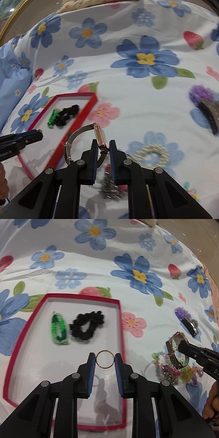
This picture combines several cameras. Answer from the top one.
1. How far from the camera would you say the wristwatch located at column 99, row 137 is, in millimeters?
112 mm.
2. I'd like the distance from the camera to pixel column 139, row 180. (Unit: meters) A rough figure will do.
0.05 m.
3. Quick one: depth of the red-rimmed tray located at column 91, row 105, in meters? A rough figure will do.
0.28 m.
